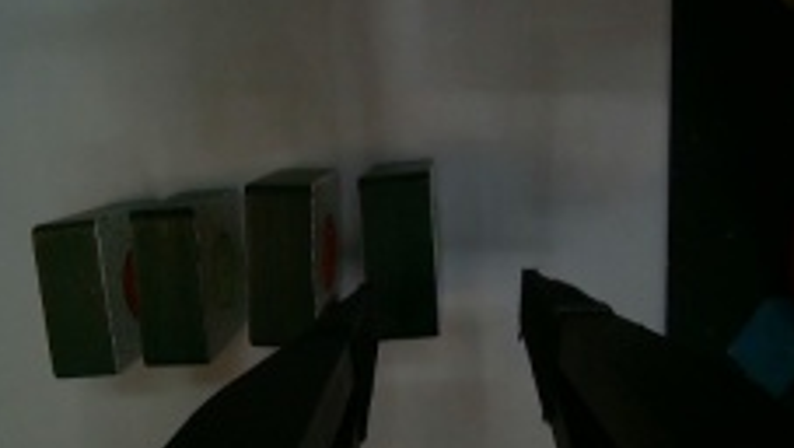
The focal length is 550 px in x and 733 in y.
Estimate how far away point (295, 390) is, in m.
0.091
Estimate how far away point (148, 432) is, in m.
0.208
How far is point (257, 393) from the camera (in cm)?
9.0
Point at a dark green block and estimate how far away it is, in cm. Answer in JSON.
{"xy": [397, 197], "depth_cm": 15.0}
